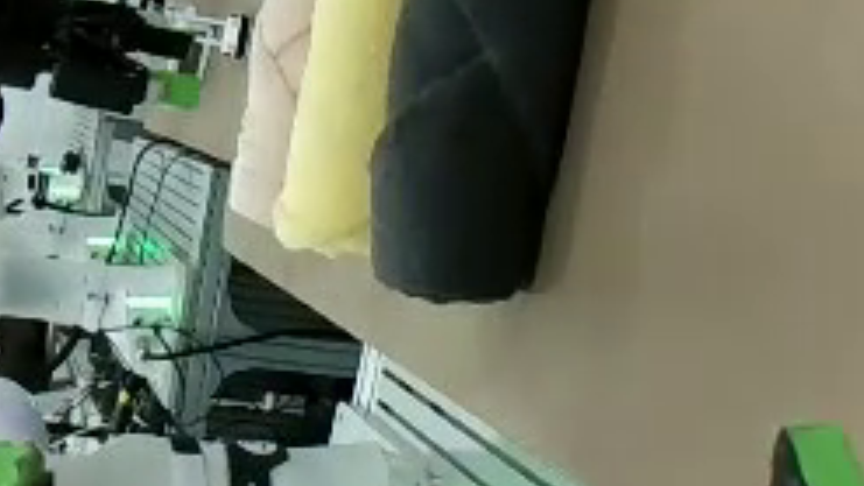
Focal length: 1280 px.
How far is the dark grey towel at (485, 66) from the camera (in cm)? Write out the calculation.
Physical span ≈ 8.5 cm
Opposite edges: (393, 52), (572, 80)
Apparent span = √((572 − 393)² + (80 − 52)²) = 181 px
Depth = focal length × physical span ÷ apparent span = 1280 × 8.5 ÷ 181 = 60.1 cm
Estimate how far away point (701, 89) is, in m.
0.494
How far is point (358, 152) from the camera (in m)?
0.739
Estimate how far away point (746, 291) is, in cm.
44.6
